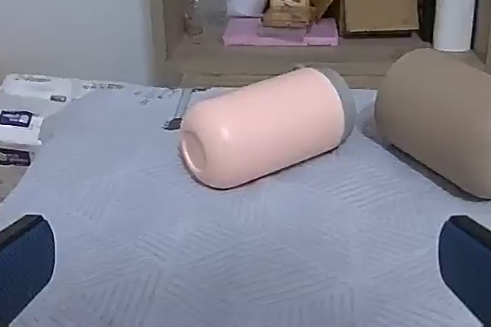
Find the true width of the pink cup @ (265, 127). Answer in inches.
2.4 in.
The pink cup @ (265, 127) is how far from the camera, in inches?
15.2 in.
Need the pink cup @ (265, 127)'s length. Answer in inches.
4.9 in.
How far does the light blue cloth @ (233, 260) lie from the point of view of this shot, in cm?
32.1 cm.
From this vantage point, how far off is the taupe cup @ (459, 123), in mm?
359 mm.
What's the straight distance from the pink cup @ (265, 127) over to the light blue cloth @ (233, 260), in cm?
9.6 cm.
